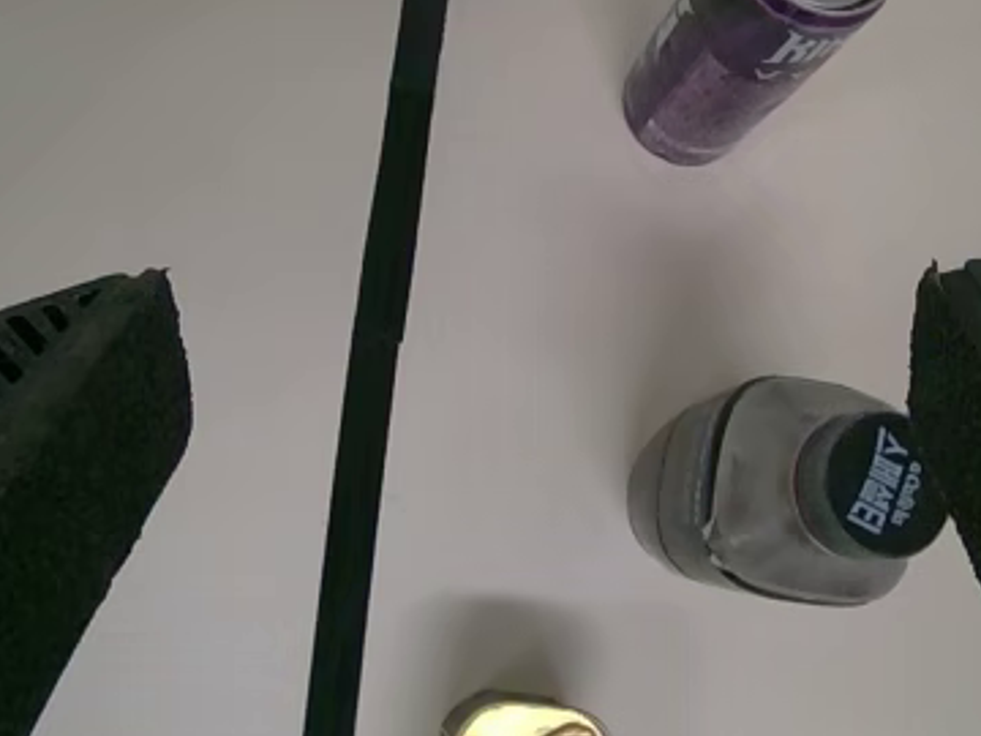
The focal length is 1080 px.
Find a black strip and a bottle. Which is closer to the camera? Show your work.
Black strip: at (391, 243), depth: about 43.3 cm
Bottle: at (783, 489), depth: about 30.5 cm
Depths: 30.5 < 43.3
Closer to the camera: bottle
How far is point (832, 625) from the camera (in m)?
0.438
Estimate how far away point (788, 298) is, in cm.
47.0
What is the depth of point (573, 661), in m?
0.411
